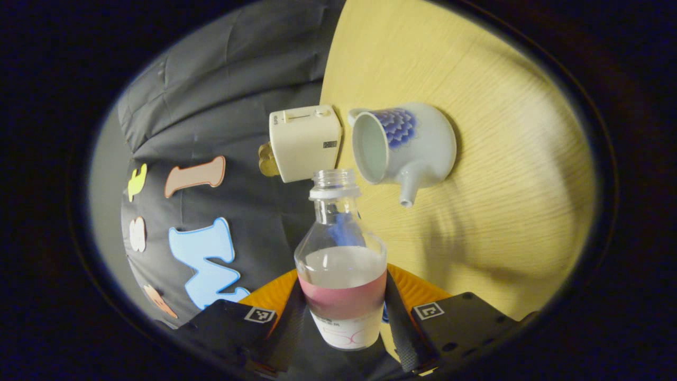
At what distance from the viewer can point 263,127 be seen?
0.647 m

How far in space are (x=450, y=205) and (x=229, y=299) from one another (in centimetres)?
65.8

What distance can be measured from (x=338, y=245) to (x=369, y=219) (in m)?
0.312

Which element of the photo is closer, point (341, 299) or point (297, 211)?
point (341, 299)

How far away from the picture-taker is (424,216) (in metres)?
0.206

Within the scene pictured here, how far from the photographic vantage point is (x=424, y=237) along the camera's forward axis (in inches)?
8.43

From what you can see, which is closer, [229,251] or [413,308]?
[413,308]

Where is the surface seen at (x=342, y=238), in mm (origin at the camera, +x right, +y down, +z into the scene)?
(3, 31, 100)

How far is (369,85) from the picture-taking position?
209mm

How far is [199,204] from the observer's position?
1.542 feet

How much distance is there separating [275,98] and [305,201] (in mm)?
508

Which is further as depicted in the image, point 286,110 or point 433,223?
point 286,110

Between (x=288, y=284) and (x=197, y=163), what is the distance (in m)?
0.744

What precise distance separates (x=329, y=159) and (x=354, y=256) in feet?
1.329

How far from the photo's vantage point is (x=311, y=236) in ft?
0.354

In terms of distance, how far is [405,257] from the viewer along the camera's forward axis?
0.273 metres

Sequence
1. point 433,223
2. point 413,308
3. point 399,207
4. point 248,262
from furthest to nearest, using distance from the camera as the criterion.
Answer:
point 248,262 → point 399,207 → point 433,223 → point 413,308

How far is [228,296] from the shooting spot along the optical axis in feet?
1.212

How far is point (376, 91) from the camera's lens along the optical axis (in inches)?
7.81

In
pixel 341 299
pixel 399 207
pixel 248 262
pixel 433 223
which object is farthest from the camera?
pixel 248 262

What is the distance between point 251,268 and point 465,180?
22.64 inches

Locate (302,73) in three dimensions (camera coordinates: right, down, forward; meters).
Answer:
(-0.118, -0.453, 0.421)

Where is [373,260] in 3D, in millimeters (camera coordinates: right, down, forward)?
(22, 47, 96)
